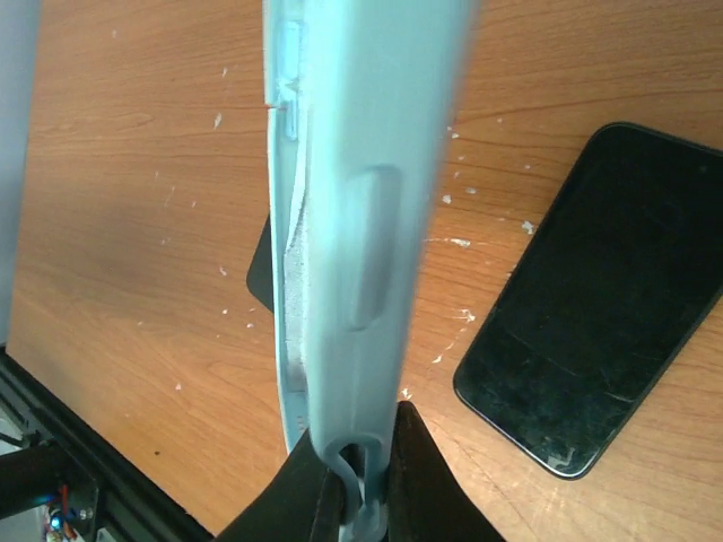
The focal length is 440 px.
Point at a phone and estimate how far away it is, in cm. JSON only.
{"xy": [616, 281], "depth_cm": 18.3}
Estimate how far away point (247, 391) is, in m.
0.323
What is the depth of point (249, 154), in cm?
32.9
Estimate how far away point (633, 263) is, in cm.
17.9
